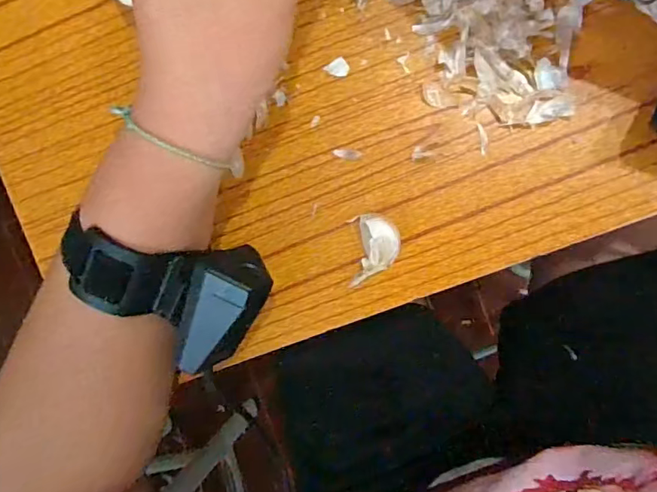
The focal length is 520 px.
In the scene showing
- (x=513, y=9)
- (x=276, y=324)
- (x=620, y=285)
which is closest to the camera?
(x=513, y=9)

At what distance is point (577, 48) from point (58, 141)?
31.2 centimetres

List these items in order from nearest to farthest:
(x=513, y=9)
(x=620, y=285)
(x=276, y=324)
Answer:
(x=513, y=9) < (x=276, y=324) < (x=620, y=285)

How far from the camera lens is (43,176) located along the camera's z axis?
33.9cm

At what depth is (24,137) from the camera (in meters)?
0.340

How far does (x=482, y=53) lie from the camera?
28.5cm

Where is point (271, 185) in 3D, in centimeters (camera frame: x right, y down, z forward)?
(-3.3, -3.6, 31.4)

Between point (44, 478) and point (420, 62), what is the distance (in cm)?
31.0

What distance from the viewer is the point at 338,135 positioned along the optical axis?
30.7 cm

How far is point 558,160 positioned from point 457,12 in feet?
0.329

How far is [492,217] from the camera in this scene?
0.967 feet

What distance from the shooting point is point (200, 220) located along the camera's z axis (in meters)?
0.269

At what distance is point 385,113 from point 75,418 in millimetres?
243

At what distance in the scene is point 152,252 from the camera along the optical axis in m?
0.256

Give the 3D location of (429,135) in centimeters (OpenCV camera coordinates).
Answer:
(5.8, -6.4, 29.8)

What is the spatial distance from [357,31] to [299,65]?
1.51 inches

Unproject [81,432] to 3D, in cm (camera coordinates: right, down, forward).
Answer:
(-13.6, 10.3, 30.2)

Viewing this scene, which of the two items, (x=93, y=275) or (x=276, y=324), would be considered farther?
(x=276, y=324)

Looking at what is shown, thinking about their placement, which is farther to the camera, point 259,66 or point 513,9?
point 513,9

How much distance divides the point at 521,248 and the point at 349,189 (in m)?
0.105

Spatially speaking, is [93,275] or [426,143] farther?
[426,143]

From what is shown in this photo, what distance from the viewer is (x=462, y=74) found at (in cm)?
28.9

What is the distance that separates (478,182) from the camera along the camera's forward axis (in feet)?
0.969
